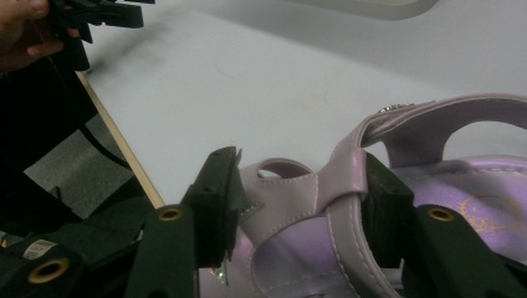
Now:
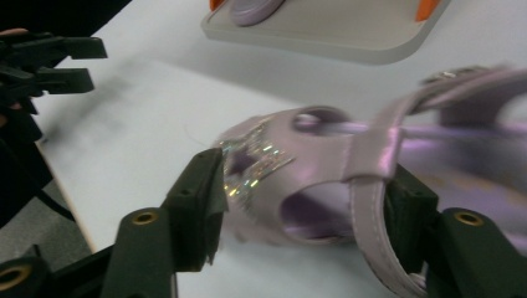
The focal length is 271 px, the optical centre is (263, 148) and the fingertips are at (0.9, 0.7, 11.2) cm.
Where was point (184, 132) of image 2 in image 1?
[215, 67]
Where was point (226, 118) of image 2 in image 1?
[254, 58]
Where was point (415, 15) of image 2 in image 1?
out of view
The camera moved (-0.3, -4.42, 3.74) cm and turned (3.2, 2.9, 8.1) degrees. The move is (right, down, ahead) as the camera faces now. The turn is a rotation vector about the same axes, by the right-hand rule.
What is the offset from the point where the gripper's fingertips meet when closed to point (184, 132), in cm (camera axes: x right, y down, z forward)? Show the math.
In image 1: (215, 67)
Lens distortion: small
Without the rotation = (215, 67) rotated by (-3.2, -2.9, -8.1) degrees = (192, 91)
Disparity in y = 91 − 132 = -41 px
Pixels from centre = 91 − 148 = -57 px
Depth = (focal length × move down − pixels from centre × move ahead) / disparity = (271 × (-4.42) − (-57) × 3.74) / (-41) = (-1197.82 − (-213.18)) / (-41) = -984.64 / (-41) = 24.0 cm
Right of the camera = (x − centre x) × depth / focal length = (184 − 263) × 24.0 / 271 = -7.0 cm
Down from the camera = (y − centre y) × depth / focal length = (132 − 148) × 24.0 / 271 = -1.4 cm
From the fingertips = (right, down, depth) − fingertips = (-7.0, -1.4, 24.0) − (0.9, 0.7, 11.2) = (-7.9, -2.1, 12.8) cm
Between the fingers? no
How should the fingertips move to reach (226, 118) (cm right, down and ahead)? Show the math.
In image 1: (254, 58)
Lens distortion: small
Without the rotation = (254, 58) rotated by (-3.2, -2.9, -8.1) degrees = (229, 77)
Disparity in y = 77 − 118 = -41 px
Pixels from centre = 77 − 148 = -71 px
Depth = (focal length × move down − pixels from centre × move ahead) / disparity = (271 × (-4.42) − (-71) × 3.74) / (-41) = (-1197.82 − (-265.54)) / (-41) = -932.28 / (-41) = 22.7 cm
Right of the camera = (x − centre x) × depth / focal length = (226 − 263) × 22.7 / 271 = -3.1 cm
Down from the camera = (y − centre y) × depth / focal length = (118 − 148) × 22.7 / 271 = -2.5 cm
From the fingertips = (right, down, depth) − fingertips = (-3.1, -2.5, 22.7) − (0.9, 0.7, 11.2) = (-4.0, -3.2, 11.5) cm
Between the fingers? no
